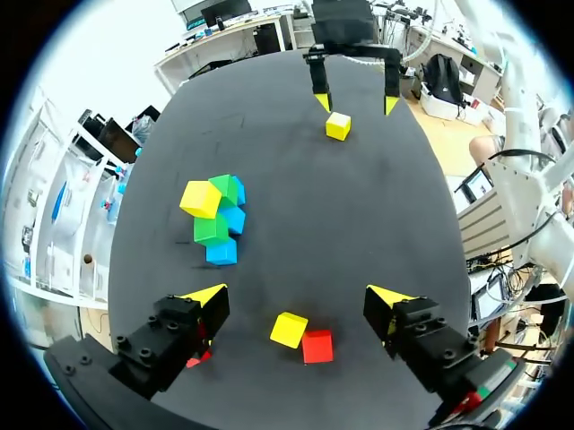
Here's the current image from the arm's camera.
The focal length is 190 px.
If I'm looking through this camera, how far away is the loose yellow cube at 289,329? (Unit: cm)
16.8 centimeters.
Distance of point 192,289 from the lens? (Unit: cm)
22.6 centimeters.
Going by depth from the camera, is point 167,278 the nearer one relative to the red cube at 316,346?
No.
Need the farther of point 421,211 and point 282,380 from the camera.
Point 421,211.
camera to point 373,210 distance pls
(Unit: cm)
23.0 centimeters.
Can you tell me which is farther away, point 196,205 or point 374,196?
Point 374,196.
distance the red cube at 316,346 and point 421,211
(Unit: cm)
21.4 centimeters.
